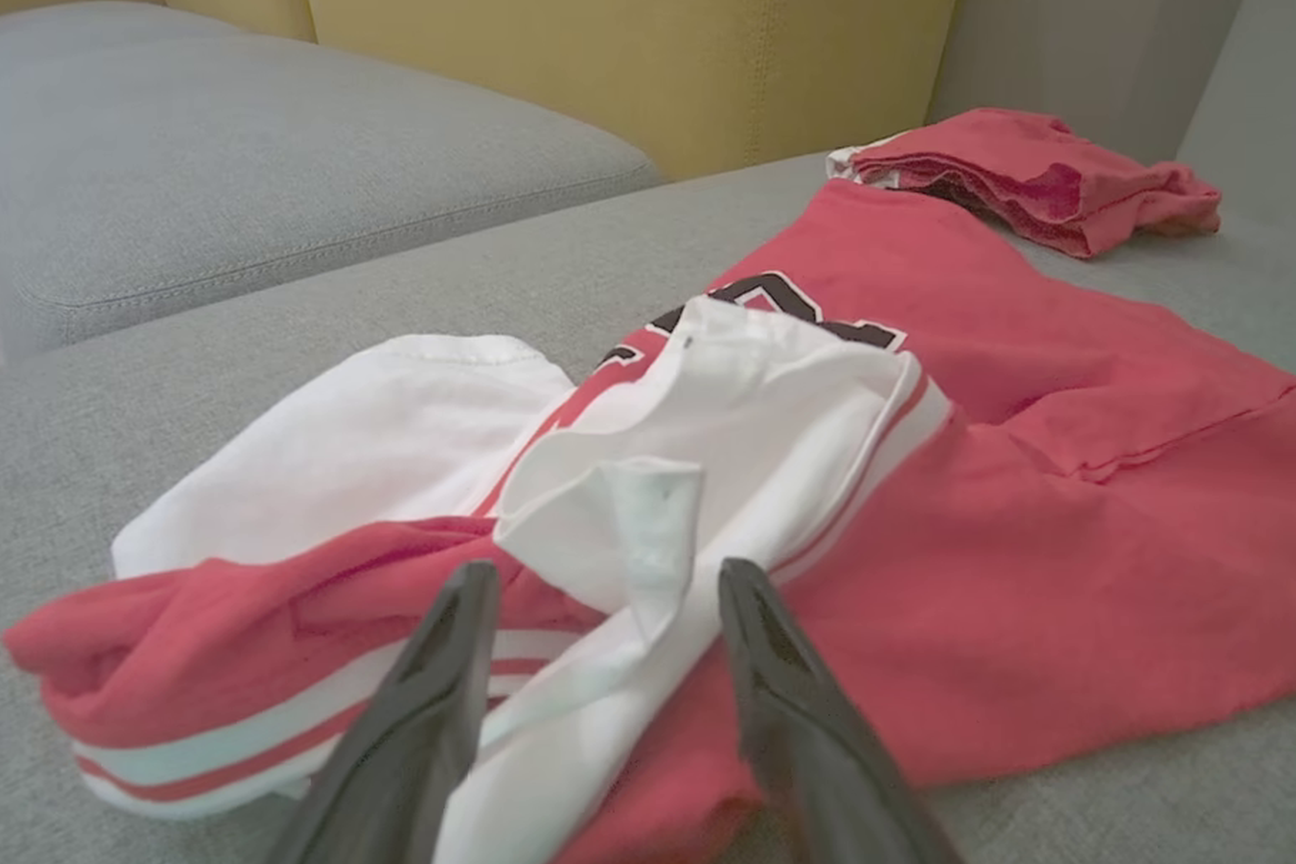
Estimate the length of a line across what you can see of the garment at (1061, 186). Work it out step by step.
Real size ≈ 17.5 cm
Edges: (902, 134), (1203, 232)
Size in the image = sqrt((1203 - 902)^2 + (232 - 134)^2) = 317 px
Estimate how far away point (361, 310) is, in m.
0.297
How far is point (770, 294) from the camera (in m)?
0.240
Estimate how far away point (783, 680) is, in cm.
8.4
